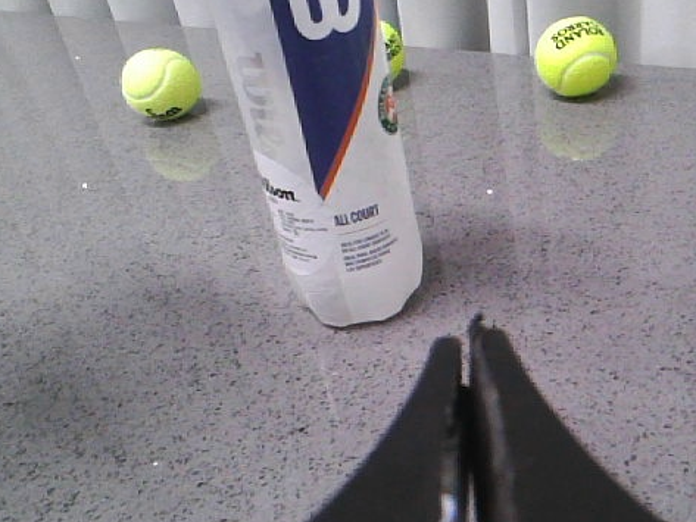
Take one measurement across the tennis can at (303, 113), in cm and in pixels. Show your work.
Actual size ~ 7.0 cm
Edges: (244, 125), (393, 97)
Size in the image = sqrt((393 - 244)**2 + (125 - 97)**2) = 152 px
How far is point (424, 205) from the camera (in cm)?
49.5
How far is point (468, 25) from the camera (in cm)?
78.1
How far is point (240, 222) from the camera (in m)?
0.502
